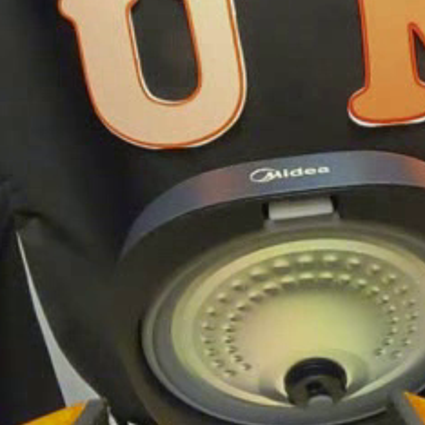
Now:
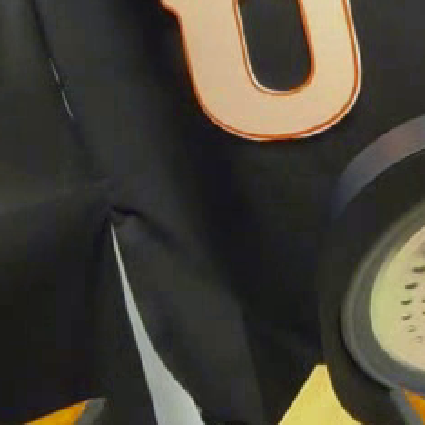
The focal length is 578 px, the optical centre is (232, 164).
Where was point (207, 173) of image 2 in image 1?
[107, 176]
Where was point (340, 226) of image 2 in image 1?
[123, 271]
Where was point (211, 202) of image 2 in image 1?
[111, 204]
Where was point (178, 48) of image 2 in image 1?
[76, 56]
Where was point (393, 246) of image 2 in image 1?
[180, 293]
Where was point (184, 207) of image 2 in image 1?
[83, 211]
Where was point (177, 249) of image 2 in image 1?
[77, 251]
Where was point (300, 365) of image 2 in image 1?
hidden
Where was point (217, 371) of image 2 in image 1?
[122, 368]
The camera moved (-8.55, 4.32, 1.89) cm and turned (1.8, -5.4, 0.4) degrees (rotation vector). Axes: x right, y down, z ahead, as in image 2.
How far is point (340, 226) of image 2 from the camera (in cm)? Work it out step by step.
Same point in image 1: (123, 271)
Lens distortion: too large to triangulate
Estimated depth ≈ 28.6 cm
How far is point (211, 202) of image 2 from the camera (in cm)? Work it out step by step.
Same point in image 1: (111, 204)
Lens distortion: too large to triangulate
Estimated depth ≈ 100.0 cm
